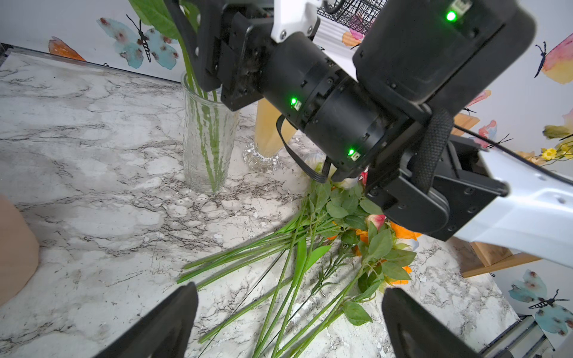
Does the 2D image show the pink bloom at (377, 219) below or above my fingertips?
above
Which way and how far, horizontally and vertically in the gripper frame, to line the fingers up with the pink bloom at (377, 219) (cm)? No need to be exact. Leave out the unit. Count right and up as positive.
(18, -17)
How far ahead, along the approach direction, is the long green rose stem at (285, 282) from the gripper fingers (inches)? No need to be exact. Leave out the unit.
7
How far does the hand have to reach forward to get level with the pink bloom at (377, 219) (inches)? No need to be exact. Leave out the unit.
11
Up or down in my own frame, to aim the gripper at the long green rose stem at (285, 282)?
down
